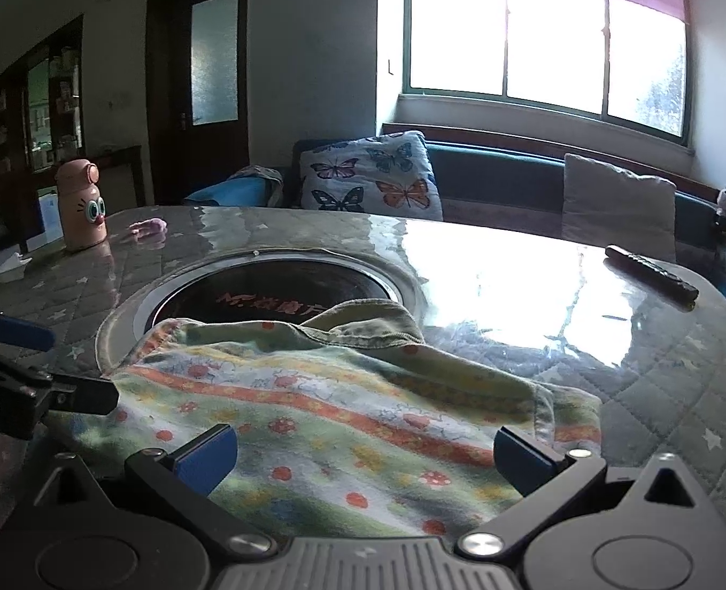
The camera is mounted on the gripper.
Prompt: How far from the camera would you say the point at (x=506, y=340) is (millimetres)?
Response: Roughly 312 mm.

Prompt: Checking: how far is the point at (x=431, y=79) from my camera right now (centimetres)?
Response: Roughly 244.6 cm.

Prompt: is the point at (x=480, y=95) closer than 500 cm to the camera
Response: Yes.

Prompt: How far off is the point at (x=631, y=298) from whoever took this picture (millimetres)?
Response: Roughly 400 mm.

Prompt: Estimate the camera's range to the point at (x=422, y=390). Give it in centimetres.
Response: Roughly 22.9 cm.

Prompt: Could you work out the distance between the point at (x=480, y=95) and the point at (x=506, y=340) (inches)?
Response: Roughly 102.3 in.

